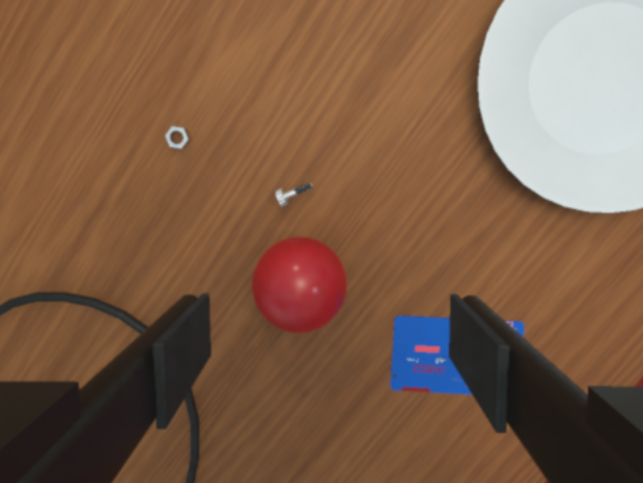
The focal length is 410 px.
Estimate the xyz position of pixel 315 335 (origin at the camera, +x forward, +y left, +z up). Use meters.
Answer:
(0.289, 0.004, -0.063)

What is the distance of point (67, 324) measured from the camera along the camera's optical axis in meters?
0.293

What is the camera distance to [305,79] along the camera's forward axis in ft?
0.819

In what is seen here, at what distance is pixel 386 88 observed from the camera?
0.818 feet

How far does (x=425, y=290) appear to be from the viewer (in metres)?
0.280

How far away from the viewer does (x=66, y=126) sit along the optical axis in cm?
26.1

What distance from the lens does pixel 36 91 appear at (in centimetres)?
25.6

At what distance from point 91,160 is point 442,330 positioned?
259 millimetres

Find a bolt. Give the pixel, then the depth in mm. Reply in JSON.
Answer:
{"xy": [291, 193], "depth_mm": 258}

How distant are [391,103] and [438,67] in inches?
1.40

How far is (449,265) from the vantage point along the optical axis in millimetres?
275

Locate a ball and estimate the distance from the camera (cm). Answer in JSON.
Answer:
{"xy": [299, 285], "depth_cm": 22.3}

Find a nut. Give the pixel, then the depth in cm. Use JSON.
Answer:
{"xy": [171, 137], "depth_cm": 25.6}

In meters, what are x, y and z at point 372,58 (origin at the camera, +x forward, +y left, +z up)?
(0.245, -0.031, 0.114)

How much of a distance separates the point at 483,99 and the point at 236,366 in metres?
0.237

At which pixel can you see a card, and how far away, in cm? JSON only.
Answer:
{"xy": [427, 356], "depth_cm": 29.0}

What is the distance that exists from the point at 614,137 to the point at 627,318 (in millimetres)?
120

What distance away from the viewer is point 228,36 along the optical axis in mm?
245

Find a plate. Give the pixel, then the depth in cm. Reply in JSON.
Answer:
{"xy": [620, 70], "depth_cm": 23.9}
